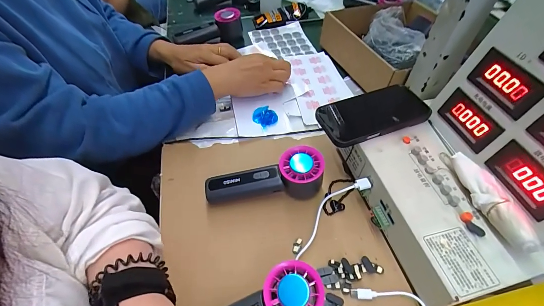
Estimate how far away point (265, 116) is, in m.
0.467
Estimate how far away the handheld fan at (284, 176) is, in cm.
37.9
